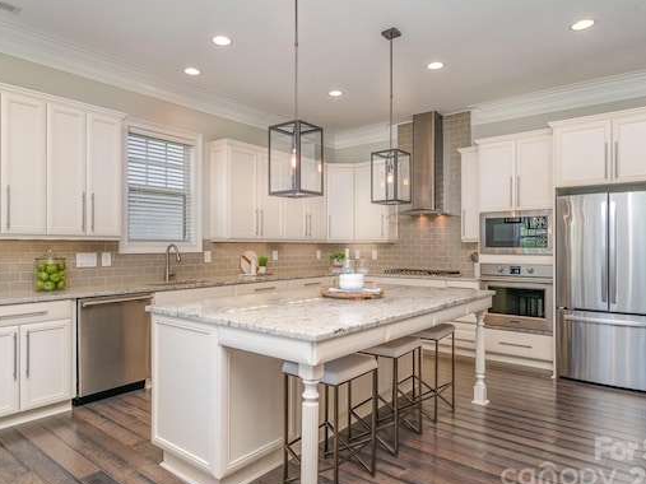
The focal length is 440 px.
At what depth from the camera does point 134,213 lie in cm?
429

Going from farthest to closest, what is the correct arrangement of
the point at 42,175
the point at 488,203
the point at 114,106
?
the point at 488,203 → the point at 114,106 → the point at 42,175

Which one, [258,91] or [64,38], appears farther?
[258,91]

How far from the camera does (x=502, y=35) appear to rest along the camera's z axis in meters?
3.50

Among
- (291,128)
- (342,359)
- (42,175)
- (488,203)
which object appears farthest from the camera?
(488,203)

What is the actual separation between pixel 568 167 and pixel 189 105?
3.93m

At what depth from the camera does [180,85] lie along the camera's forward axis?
4576 mm

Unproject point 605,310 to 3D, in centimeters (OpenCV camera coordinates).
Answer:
(256, 62, 400)

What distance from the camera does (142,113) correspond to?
4.32 m

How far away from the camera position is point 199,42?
3624 mm

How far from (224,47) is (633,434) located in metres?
4.22

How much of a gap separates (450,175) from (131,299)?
3.98 m

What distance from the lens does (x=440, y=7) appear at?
3.10 meters

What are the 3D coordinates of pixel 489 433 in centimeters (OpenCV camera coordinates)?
(112, 129, 296)

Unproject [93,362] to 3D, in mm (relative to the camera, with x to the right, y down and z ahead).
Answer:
(-1797, 943, 3418)

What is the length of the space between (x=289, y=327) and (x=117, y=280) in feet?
9.33

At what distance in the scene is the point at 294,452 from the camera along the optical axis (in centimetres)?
247

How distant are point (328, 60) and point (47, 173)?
2532mm

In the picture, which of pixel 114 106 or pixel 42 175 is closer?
pixel 42 175

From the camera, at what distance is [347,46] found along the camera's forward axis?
12.2ft

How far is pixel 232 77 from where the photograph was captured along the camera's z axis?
4387mm

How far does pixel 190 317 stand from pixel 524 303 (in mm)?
3609

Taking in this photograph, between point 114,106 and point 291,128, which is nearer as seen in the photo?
point 291,128
